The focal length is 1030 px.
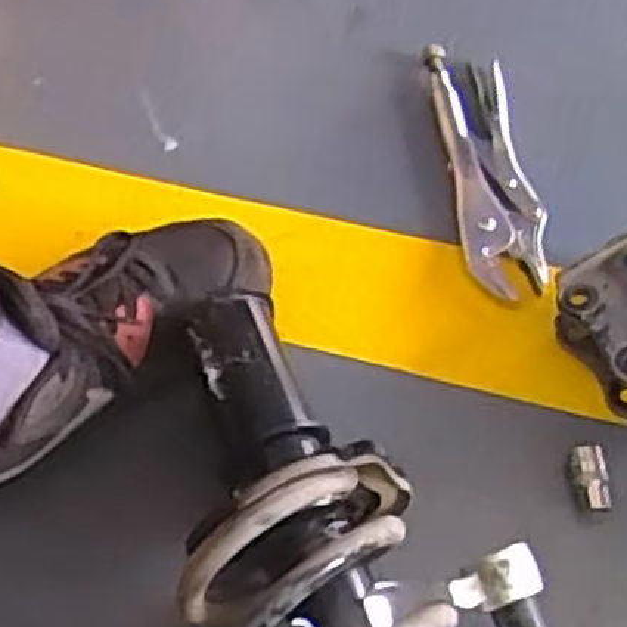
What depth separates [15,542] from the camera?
638 mm

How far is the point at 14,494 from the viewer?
657 millimetres

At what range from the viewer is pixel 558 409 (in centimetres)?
65.8

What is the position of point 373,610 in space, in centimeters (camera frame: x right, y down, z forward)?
(3.1, 14.8, 52.3)

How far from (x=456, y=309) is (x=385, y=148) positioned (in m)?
0.147

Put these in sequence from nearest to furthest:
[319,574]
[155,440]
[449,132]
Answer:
[319,574]
[155,440]
[449,132]

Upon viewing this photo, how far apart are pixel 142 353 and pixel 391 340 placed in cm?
16.8

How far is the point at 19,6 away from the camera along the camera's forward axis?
0.888 metres

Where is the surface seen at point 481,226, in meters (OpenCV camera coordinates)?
(0.118, -0.061, 0.715)

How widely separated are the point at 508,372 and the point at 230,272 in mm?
192

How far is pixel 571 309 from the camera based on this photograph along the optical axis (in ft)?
2.120

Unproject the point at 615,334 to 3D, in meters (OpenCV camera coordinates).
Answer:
(0.184, 0.013, 0.618)

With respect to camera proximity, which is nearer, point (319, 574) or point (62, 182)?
point (319, 574)

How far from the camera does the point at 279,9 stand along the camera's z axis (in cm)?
85.2

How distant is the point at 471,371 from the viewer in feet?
2.213

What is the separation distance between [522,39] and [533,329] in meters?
0.271

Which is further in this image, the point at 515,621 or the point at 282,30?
the point at 282,30

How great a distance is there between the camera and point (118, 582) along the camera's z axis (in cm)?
62.4

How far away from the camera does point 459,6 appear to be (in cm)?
84.2

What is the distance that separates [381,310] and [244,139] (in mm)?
185

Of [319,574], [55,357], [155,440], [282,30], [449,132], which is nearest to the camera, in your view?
[319,574]

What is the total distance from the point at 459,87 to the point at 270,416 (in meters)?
0.340
